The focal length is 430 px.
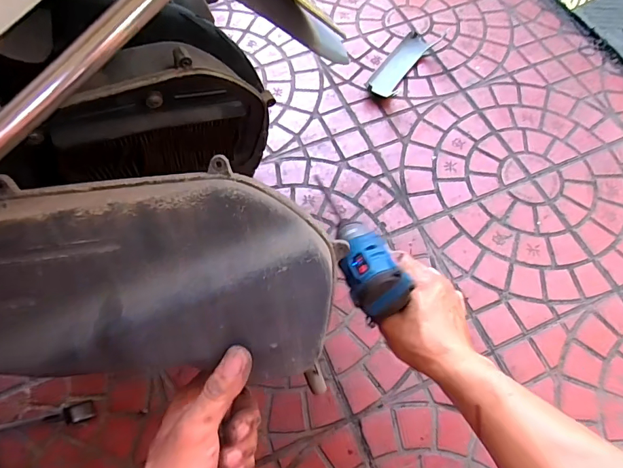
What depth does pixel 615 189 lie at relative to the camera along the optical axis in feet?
2.59

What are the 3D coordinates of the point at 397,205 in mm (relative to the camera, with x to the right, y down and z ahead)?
(162, -54, 790)

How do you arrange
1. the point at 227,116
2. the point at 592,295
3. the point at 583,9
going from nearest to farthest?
the point at 227,116
the point at 592,295
the point at 583,9

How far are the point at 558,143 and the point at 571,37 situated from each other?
1.068 ft

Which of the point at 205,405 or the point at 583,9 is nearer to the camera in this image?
the point at 205,405

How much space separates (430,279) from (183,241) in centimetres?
24.4

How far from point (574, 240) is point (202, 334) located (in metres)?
0.70

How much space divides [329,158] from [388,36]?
378 millimetres

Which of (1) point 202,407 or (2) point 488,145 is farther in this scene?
(2) point 488,145

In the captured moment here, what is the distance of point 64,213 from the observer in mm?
301

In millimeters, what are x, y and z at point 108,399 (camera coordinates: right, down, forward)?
(-310, 253, 672)

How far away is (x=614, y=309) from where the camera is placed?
685 millimetres

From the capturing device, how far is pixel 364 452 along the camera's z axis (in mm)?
617

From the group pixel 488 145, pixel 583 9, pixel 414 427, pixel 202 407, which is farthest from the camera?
pixel 583 9

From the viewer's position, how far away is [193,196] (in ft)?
1.04

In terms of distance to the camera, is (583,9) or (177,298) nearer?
(177,298)

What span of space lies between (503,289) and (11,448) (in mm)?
789

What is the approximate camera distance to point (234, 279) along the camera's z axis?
0.31m

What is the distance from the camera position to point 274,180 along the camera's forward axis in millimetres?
833

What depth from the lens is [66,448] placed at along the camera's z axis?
0.64m

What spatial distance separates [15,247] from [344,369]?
19.28 inches

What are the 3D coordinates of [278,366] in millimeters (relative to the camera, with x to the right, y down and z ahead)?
(-26, 105, 339)

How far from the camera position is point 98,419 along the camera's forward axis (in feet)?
2.14
